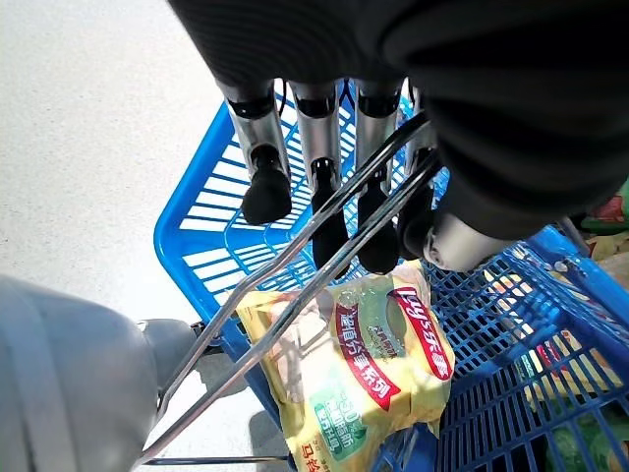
distance the spot at pixel x=476, y=364 and the spot at pixel x=453, y=243
Answer in centimeters. No need to be exact.
Answer:
35
What's the distance to the spot at pixel x=195, y=194 from the camera position (centimeters)? No need to be exact.
Answer:
31
Going by depth from the camera, is the spot at pixel x=228, y=81 the nearer one relative to the spot at pixel x=589, y=351? (yes/no)
Answer:
Yes.
